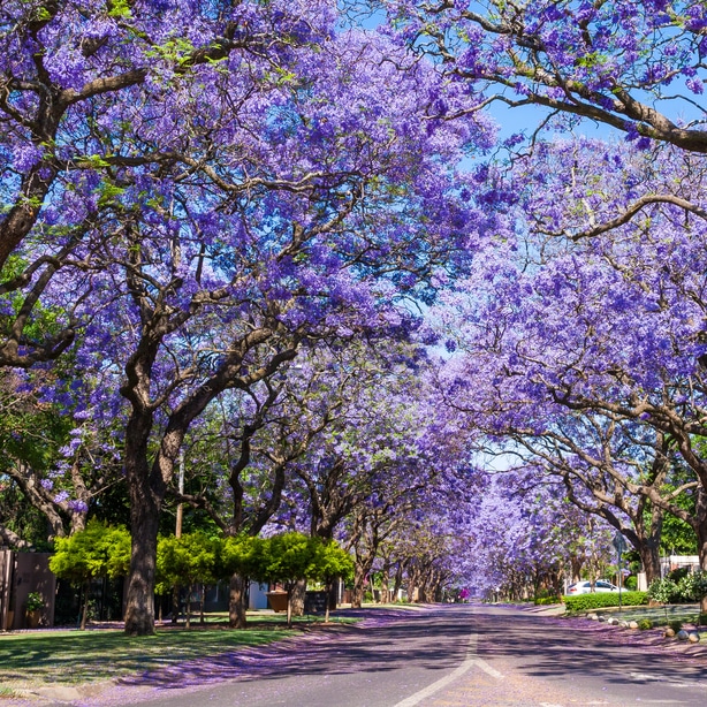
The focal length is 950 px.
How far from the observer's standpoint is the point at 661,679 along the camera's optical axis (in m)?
12.9

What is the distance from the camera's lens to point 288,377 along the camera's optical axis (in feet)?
100

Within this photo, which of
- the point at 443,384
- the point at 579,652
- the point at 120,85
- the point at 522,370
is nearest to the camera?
the point at 120,85

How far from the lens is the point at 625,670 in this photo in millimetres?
14359

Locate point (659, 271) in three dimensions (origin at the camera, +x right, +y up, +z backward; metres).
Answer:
(6.57, 1.77, -20.45)

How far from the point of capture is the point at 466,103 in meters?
17.7

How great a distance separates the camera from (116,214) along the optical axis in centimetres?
1648

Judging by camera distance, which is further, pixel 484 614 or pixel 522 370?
pixel 484 614

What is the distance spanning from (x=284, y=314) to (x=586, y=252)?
741cm

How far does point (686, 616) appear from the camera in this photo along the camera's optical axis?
29.1 m

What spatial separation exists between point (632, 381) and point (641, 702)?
13.4 m

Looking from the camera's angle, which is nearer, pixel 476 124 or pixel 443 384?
pixel 476 124

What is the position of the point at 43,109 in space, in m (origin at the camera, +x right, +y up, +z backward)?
(-4.09, 3.21, -12.55)

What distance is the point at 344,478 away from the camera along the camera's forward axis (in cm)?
3828

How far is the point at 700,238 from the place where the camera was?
2008cm

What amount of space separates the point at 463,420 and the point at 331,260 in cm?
1197

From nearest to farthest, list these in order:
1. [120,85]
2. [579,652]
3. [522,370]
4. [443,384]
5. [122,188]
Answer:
[120,85] < [122,188] < [579,652] < [522,370] < [443,384]

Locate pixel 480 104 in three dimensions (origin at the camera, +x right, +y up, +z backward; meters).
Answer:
(1.84, 3.61, -13.77)

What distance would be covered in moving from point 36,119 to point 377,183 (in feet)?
24.7

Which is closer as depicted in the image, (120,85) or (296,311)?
(120,85)

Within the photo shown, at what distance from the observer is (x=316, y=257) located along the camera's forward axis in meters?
19.0

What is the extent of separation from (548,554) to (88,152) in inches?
2141

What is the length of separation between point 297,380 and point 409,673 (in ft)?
59.0
